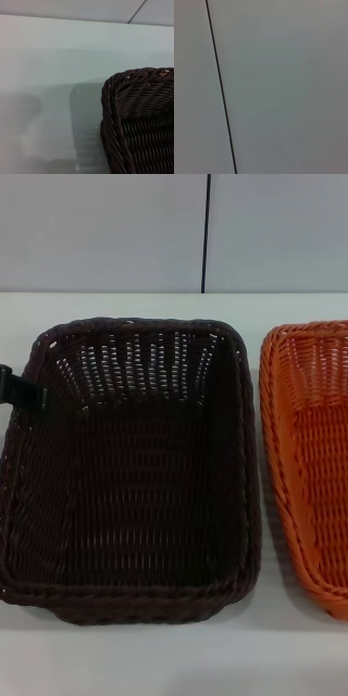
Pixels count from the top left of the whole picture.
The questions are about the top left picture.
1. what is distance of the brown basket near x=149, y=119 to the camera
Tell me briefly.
It's 334 millimeters away.
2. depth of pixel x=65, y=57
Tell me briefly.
I'd say 348 millimeters.
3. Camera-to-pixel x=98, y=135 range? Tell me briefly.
Roughly 305 millimeters.
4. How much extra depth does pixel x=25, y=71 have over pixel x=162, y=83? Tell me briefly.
Pixel x=25, y=71 sits 41 millimeters further back.
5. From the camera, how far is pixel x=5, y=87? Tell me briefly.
I'd estimate 290 millimeters.
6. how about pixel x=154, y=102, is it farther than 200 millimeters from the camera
yes
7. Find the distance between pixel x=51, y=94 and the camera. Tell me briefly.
Close to 309 millimeters.
